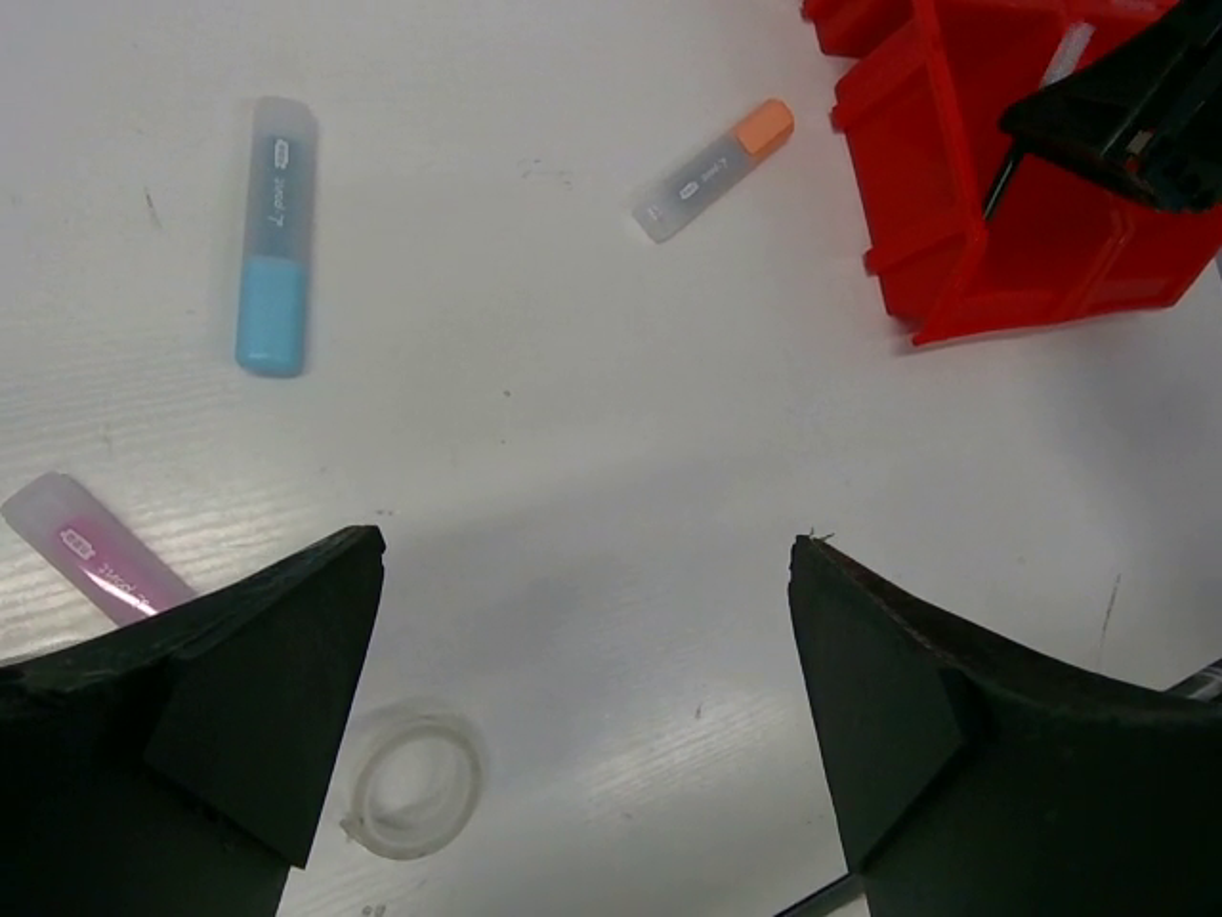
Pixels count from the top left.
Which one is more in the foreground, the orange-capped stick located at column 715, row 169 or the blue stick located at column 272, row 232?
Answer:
The blue stick.
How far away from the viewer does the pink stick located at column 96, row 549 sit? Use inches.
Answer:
10.5 in.
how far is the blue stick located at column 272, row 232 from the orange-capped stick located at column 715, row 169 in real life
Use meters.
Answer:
0.223 m.
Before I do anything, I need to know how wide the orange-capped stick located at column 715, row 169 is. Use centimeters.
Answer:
2.5 cm.
